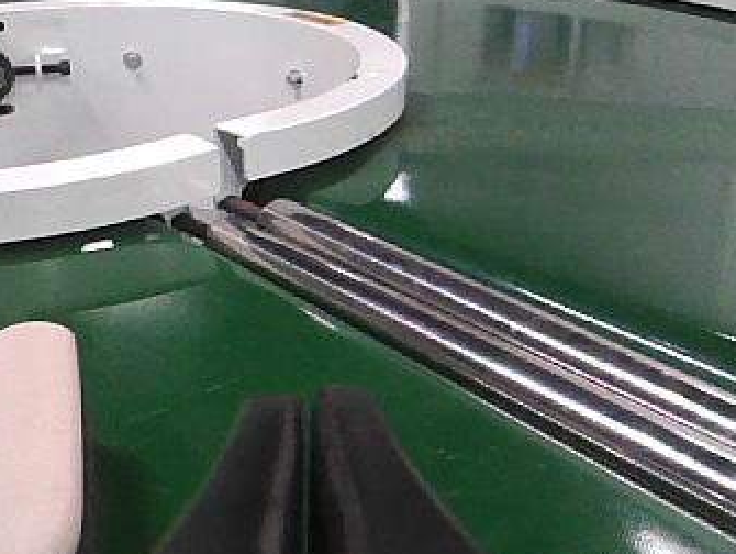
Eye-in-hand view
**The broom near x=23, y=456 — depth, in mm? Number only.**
333

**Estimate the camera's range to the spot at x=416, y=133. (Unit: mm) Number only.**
844

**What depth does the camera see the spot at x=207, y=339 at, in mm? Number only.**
529

